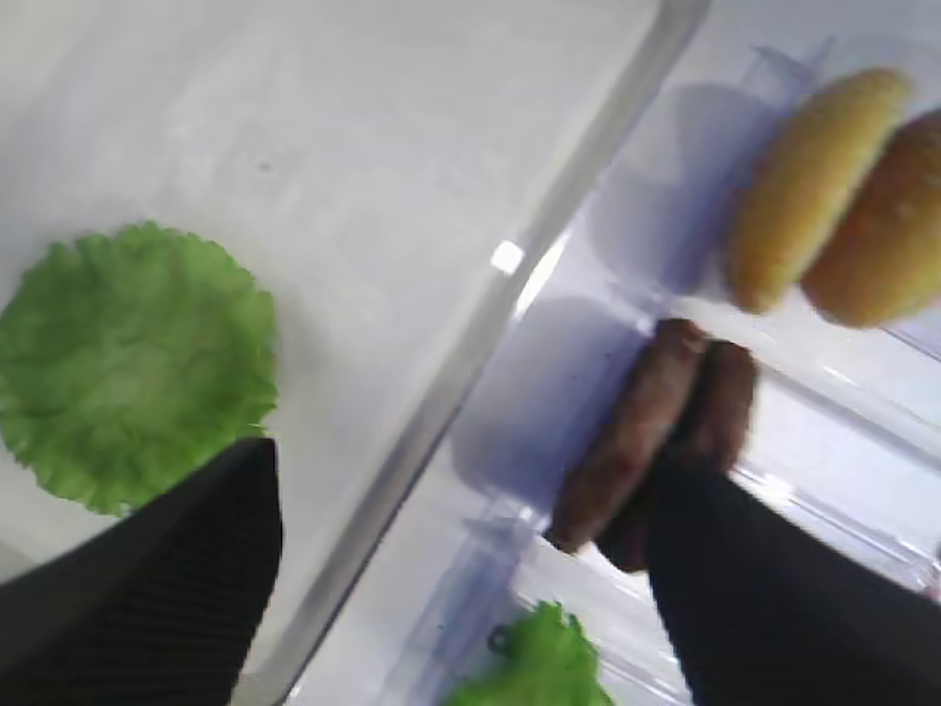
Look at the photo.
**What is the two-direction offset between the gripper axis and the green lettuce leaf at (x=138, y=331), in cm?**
The gripper should go 12.9 centimetres to the left and 3.5 centimetres down.

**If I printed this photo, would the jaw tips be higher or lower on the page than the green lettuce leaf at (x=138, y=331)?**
In the photo, the jaw tips appear lower than the green lettuce leaf at (x=138, y=331).

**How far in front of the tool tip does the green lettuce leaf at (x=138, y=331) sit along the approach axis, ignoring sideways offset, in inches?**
Roughly 6.2 inches.

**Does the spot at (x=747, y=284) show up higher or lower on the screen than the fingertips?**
The spot at (x=747, y=284) is higher in the image.

